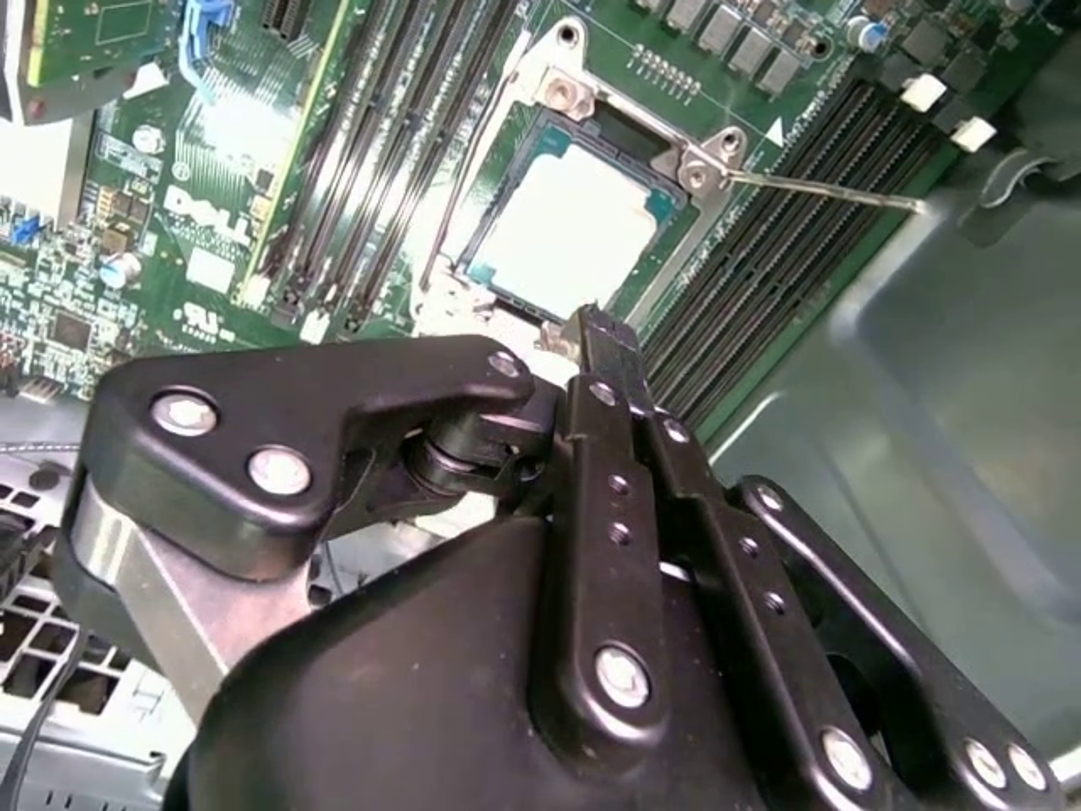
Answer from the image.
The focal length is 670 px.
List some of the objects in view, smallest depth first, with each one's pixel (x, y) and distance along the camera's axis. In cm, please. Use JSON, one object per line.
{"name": "green circuit board", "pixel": [70, 39], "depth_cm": 12.4}
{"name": "black memory slot", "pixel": [409, 24], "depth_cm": 17.5}
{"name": "black memory slot", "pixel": [451, 29], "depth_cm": 17.7}
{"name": "green motherboard", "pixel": [711, 174], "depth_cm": 19.7}
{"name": "green circuit board", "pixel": [308, 201], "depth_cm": 19.9}
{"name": "black memory slot", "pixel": [277, 255], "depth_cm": 20.5}
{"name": "black memory slot", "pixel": [782, 247], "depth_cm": 21.3}

